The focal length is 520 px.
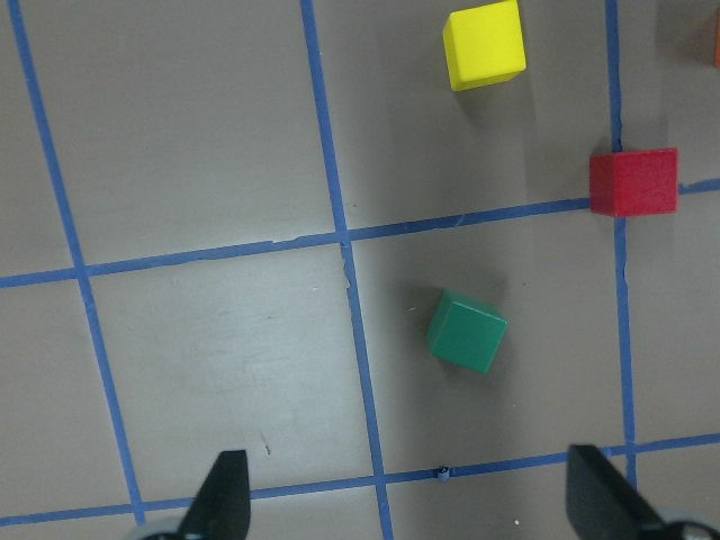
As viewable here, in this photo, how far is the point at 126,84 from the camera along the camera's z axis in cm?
43.7

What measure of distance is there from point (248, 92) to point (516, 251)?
10.53 inches

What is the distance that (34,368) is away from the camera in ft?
1.59

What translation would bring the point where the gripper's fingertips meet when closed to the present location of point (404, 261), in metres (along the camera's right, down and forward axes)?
(0.024, -0.067, 0.302)

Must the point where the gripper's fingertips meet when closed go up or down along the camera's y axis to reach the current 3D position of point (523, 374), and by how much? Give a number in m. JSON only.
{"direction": "down", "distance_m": 0.036}

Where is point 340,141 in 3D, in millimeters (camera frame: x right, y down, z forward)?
(-19, -111, 444)

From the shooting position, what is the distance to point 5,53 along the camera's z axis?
17.03 inches

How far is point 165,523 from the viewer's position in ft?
1.68

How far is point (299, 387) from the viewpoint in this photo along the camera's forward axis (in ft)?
1.59

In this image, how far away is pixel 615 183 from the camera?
401mm

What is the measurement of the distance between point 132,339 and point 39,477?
0.17m

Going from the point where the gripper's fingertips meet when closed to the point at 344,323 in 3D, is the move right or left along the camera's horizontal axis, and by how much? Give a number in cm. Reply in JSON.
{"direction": "left", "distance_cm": 2.9}

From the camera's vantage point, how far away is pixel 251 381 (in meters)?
0.49

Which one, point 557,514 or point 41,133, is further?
point 557,514

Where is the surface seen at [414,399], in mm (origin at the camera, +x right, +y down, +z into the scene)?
(48, 119, 486)

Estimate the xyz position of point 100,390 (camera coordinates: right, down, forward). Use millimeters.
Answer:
(-246, 111, 489)

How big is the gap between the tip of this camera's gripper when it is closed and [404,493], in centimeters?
37.9

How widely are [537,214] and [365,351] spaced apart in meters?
0.20

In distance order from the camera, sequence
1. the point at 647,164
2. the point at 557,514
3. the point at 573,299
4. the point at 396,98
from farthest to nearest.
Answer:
the point at 557,514 > the point at 573,299 > the point at 396,98 > the point at 647,164

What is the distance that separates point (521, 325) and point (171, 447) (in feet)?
1.14

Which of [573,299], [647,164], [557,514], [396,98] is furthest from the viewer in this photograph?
[557,514]

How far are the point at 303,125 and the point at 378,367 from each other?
0.23 meters

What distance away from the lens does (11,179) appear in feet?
1.49

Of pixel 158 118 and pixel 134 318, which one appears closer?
pixel 158 118

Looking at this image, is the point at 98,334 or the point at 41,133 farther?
the point at 98,334

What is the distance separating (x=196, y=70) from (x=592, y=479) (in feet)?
1.39

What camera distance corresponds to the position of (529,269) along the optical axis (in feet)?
1.52
